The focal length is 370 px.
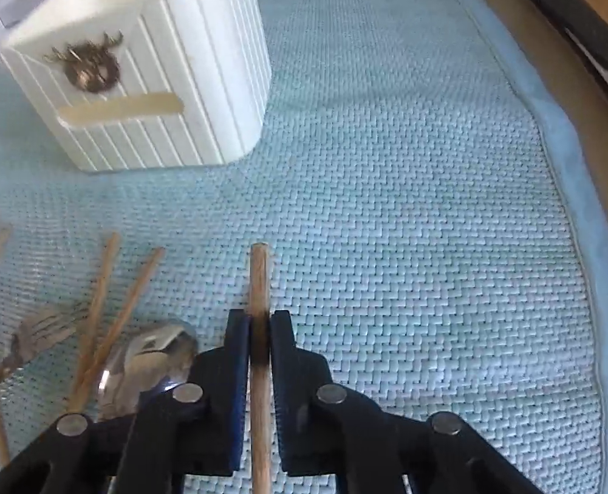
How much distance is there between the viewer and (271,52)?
308 mm

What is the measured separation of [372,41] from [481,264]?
232 millimetres

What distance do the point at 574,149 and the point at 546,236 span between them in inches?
3.57

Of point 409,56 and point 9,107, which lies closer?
point 409,56

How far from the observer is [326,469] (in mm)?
69

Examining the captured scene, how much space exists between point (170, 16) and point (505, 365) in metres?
0.230

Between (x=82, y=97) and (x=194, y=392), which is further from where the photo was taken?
(x=82, y=97)

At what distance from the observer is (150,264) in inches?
8.11

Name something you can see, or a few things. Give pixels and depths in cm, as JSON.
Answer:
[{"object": "fork", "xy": [39, 336], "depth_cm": 18.4}, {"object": "spoon", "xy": [147, 360], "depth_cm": 17.1}, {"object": "holder", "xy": [153, 62], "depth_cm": 15.6}]

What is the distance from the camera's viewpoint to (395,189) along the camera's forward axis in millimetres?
220

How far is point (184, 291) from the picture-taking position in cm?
19.6

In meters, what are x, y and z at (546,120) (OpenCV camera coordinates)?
(0.194, -0.093, 0.236)

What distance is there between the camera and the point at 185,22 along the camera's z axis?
0.479ft

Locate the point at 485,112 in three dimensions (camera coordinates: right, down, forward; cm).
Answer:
(14.1, -9.8, 24.7)

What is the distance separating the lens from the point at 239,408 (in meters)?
0.077

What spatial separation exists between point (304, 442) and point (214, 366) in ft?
0.109

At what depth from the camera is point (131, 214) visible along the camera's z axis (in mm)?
227

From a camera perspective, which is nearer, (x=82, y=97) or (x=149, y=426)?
(x=149, y=426)
